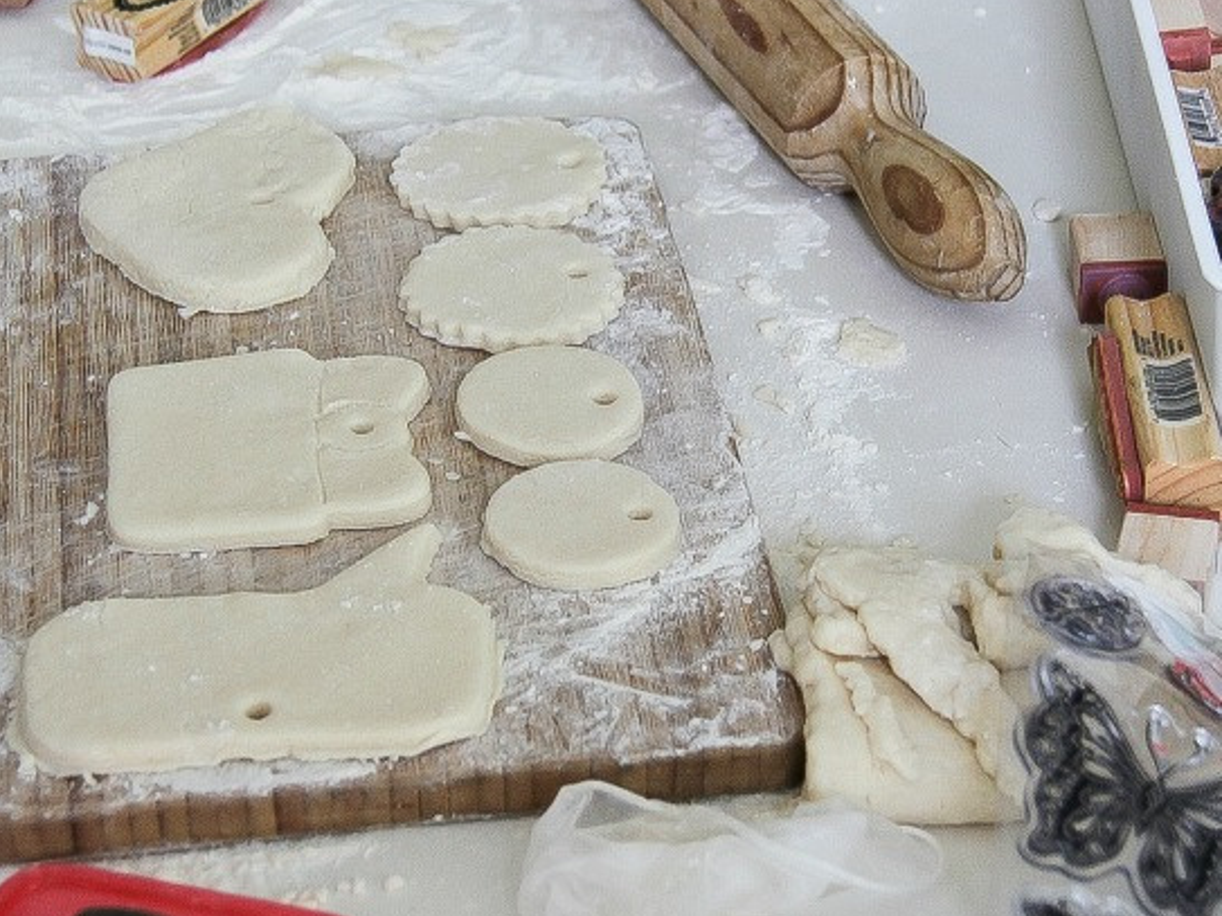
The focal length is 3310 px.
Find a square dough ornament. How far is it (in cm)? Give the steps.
Position in the image: (262, 448)
Edge pixels: (109, 464), (410, 435)
Span in pixels = sqrt((410 - 109)**2 + (464 - 435)**2) = 302 px
True span ~ 9.2 cm
Distance from the camera = focal length * true span / span in pixels = 3310 * 9.2 / 302 = 100.8 cm
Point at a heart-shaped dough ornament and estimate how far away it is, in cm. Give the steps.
Position in the image: (223, 212)
Edge pixels: (91, 244), (354, 176)
Span in pixels = sqrt((354 - 91)**2 + (244 - 176)**2) = 272 px
True span ~ 8.9 cm
Distance from the camera = focal length * true span / span in pixels = 3310 * 8.9 / 272 = 108.3 cm
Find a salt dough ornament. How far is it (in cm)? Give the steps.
Position in the image: (264, 674)
Edge pixels: (16, 705), (498, 642)
Span in pixels = sqrt((498 - 16)**2 + (705 - 642)**2) = 486 px
True span ~ 13.8 cm
Distance from the camera = focal length * true span / span in pixels = 3310 * 13.8 / 486 = 94.0 cm
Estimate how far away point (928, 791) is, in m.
0.923
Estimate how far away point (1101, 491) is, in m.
1.031
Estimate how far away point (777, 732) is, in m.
0.938
